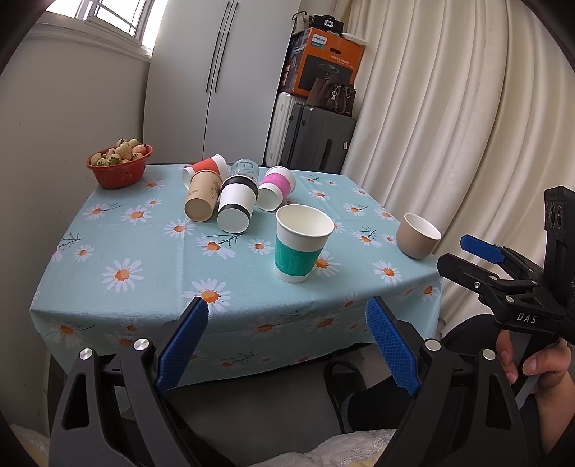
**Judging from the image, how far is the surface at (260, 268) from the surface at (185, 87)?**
157.7 centimetres

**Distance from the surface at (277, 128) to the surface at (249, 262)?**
149.1 centimetres

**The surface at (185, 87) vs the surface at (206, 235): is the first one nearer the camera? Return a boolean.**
false

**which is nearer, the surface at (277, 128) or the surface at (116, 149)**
the surface at (116, 149)

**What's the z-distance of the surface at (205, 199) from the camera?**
34.7 centimetres

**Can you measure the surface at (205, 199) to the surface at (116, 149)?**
28.0 centimetres

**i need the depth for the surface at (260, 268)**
31.9 centimetres

